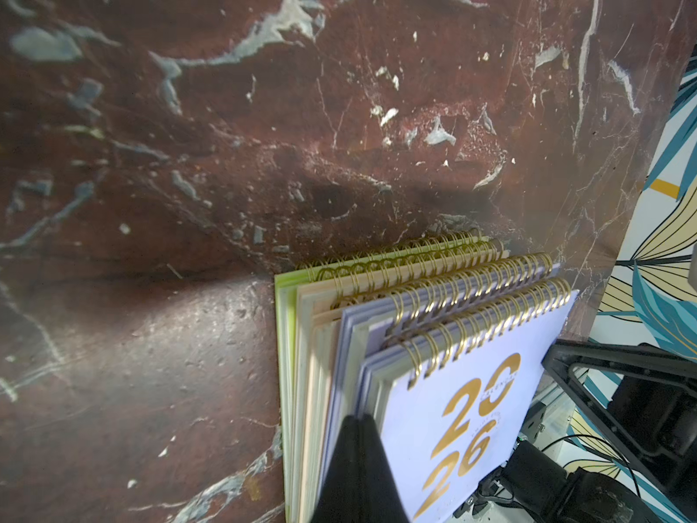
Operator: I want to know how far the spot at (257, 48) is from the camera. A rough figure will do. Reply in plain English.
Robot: Roughly 0.10 m from the viewpoint.
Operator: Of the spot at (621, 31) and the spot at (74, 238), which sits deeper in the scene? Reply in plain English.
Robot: I'd go with the spot at (621, 31).
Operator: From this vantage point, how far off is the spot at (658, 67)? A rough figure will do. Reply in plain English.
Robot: Maybe 0.31 m.
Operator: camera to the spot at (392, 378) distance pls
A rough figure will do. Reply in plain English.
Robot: 0.09 m, roughly.
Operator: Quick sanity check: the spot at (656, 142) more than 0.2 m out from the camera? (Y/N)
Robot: Y
